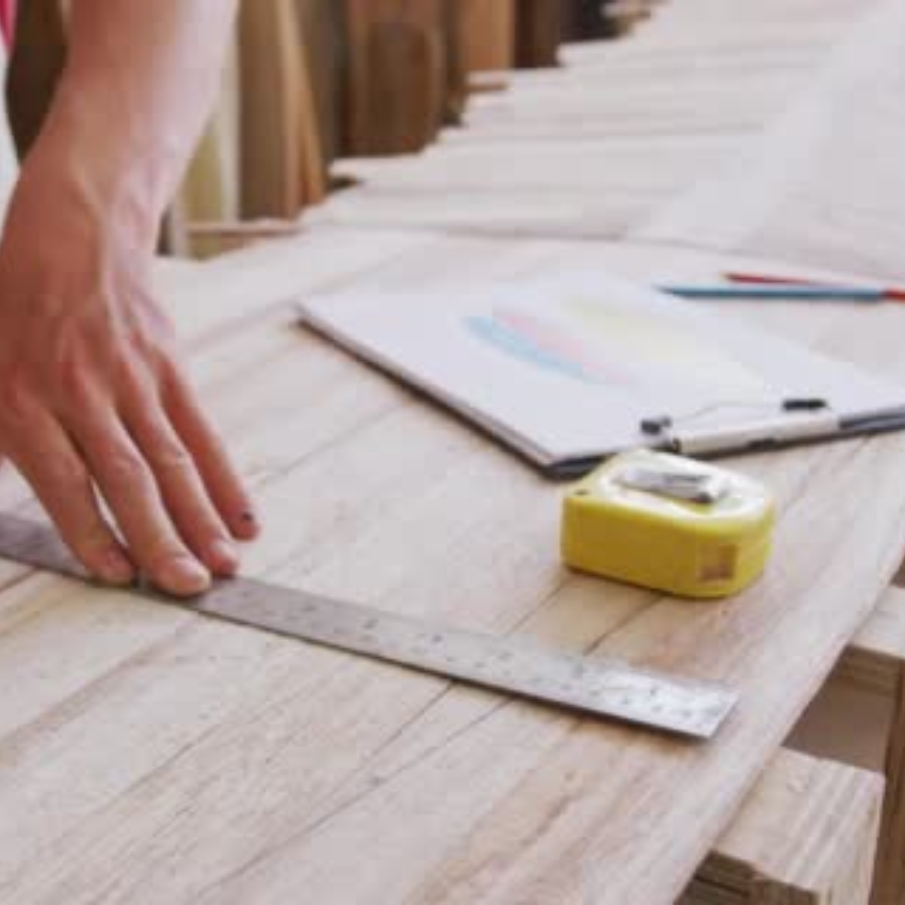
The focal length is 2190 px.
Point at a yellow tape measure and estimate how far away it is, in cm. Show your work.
Position in the image: (668, 524)
Endpoints: (564, 513), (767, 535)
Apparent span = sqrt((767 - 564)^2 + (535 - 513)^2) = 204 px
Real span: about 8.0 cm
Depth = focal length * real span / apparent span = 2190 * 8.0 / 204 = 85.9 cm
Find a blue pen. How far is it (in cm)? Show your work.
Position in the image: (779, 292)
Endpoints: (657, 287), (883, 295)
Apparent span = sqrt((883 - 657)^2 + (295 - 287)^2) = 226 px
Real span: about 12.1 cm
Depth = focal length * real span / apparent span = 2190 * 12.1 / 226 = 117.3 cm
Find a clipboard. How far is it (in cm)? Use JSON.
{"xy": [612, 369], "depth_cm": 104.6}
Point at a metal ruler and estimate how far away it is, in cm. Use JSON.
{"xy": [278, 606], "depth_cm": 86.1}
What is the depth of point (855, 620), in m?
0.838
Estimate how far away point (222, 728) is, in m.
0.791
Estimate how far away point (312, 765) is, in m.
0.771
